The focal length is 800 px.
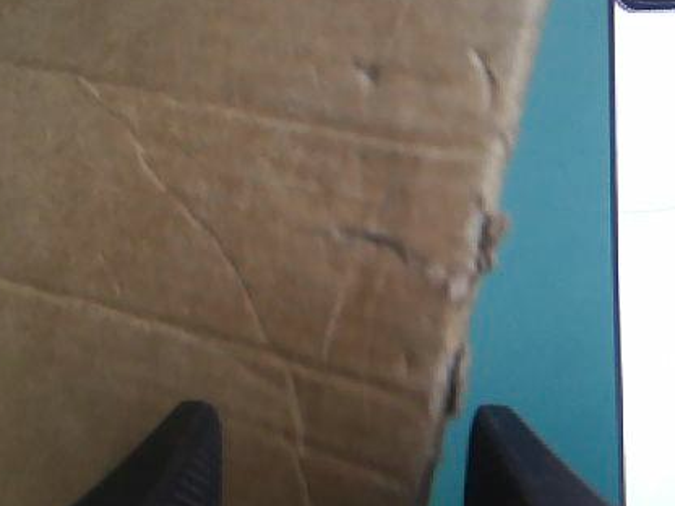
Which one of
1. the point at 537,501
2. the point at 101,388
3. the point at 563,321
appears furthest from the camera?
the point at 563,321

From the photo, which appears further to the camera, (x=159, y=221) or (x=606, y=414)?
(x=606, y=414)

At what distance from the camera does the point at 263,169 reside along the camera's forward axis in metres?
0.115

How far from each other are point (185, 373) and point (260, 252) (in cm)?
2.2

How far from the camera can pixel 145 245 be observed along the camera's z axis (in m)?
0.122

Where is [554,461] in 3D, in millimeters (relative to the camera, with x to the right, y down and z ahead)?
(27, 26, 101)

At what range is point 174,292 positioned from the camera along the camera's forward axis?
120 mm

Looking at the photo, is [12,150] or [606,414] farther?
[606,414]

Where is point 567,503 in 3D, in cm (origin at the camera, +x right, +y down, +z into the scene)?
(2.6, 2.8, 9.0)

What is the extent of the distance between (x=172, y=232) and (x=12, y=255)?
1.18 inches

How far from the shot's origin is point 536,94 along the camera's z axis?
0.784ft

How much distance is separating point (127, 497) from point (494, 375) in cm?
17.0

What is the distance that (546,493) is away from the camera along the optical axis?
0.303 feet

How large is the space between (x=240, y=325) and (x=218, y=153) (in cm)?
2.5

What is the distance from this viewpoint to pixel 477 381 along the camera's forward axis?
0.242 meters

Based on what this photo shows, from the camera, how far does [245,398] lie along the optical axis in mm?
117

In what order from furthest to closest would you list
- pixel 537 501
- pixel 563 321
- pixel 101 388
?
pixel 563 321
pixel 101 388
pixel 537 501

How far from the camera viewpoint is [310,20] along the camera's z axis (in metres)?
0.112

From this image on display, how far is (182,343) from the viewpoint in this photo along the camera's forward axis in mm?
120

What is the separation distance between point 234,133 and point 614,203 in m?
0.167

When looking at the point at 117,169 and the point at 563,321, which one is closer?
the point at 117,169

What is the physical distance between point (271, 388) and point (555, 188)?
0.154 m

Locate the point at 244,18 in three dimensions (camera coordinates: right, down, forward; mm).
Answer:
(-13, -34, 115)
